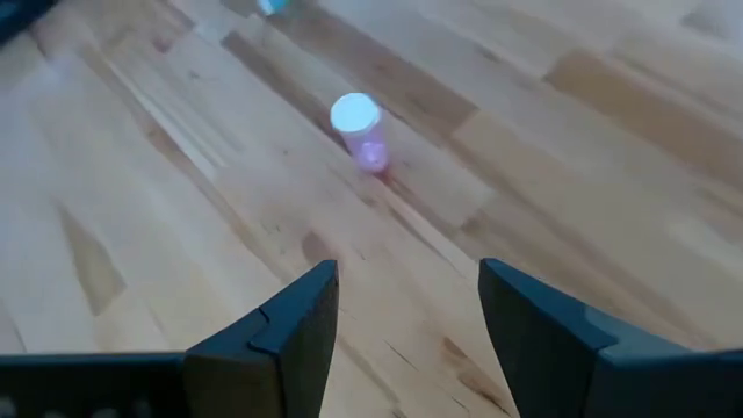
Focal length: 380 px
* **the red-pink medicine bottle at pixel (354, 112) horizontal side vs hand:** left
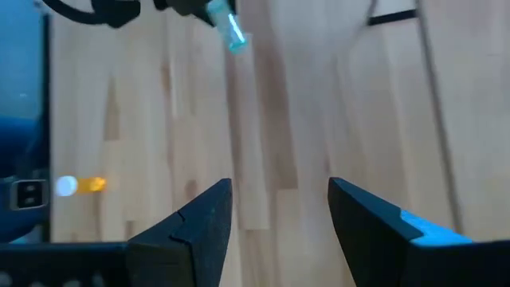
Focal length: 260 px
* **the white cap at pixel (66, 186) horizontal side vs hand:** left
